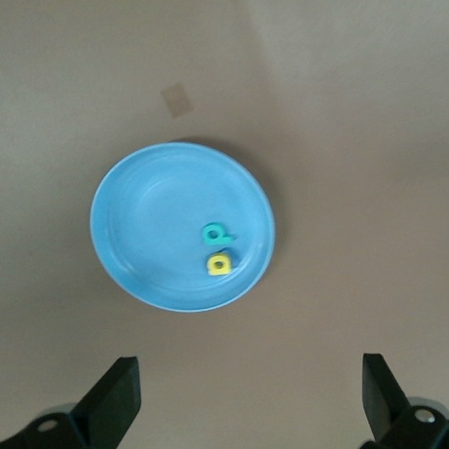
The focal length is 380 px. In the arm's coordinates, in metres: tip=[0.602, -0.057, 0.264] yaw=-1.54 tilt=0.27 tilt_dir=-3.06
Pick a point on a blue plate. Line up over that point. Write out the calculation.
Blue plate: at (148, 226)
Going straight down, the gripper lands at: (263, 194)
Offset right in the picture ~ -0.130 m
Offset up in the picture ~ -0.039 m
Picture right, in the arm's axes = (cos(yaw), sin(yaw)) = (cos(-1.54), sin(-1.54)) = (0.031, -1.000)
Picture up, in the arm's axes = (-sin(yaw), cos(yaw)) = (1.000, 0.031)
Move = offset right * picture right + offset up * picture up = -0.130 * (0.031, -1.000) + (-0.039) * (1.000, 0.031) = (-0.043, 0.129) m
New position = tip + move = (0.602, -0.057) + (-0.043, 0.129) = (0.559, 0.072) m
Distance to move = sqrt((-0.043)**2 + 0.129**2) = 0.136 m
Lined up already (within 0.02 m)? 0.136 >= 0.02, so no
